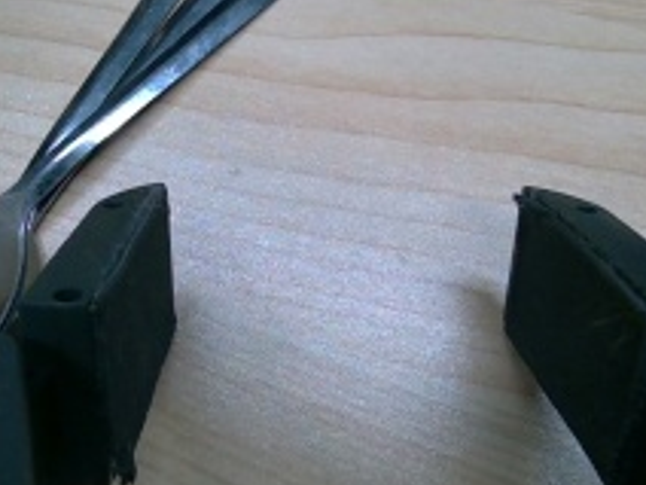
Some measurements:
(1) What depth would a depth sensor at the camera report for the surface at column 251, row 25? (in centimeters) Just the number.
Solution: 13.6
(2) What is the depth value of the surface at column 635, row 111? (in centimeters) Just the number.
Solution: 13.1
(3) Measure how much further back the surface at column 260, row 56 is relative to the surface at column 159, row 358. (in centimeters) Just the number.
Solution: 3.4
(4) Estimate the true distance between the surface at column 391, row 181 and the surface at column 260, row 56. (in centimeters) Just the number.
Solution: 3.8
